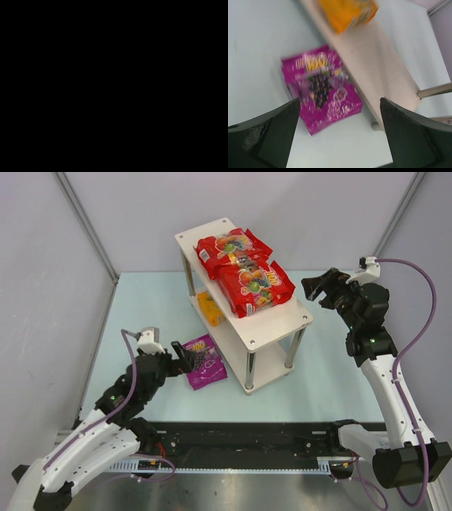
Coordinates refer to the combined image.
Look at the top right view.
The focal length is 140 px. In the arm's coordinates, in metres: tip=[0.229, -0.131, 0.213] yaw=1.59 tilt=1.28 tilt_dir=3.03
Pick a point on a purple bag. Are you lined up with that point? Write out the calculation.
Purple bag: at (320, 91)
Going straight down, the gripper lands at: (311, 118)
Offset right in the picture ≈ 0.014 m
Offset up in the picture ≈ 0.057 m
Picture right, in the arm's axes = (cos(yaw), sin(yaw)) = (cos(1.59), sin(1.59)) = (-0.019, 1.000)
Picture up, in the arm's axes = (-sin(yaw), cos(yaw)) = (-1.000, -0.019)
Move = offset right × picture right + offset up × picture up = 0.014 × (-0.019, 1.000) + 0.057 × (-1.000, -0.019) = (-0.057, 0.013) m
Target = tip + move = (0.229, -0.131) + (-0.057, 0.013) = (0.172, -0.118) m
Length of the move = √((-0.057)² + 0.013²) = 0.058 m
Lined up (within 0.02 m)? 0.058 ≥ 0.02, so no
